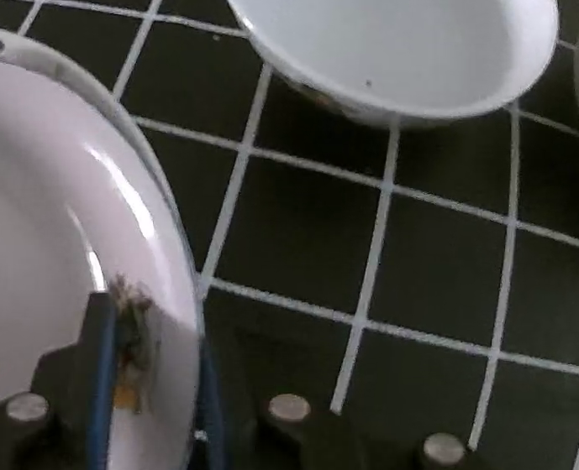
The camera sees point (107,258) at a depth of 12.0 centimeters.
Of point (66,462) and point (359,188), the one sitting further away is point (359,188).
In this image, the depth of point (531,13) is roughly 14.9 centimeters.
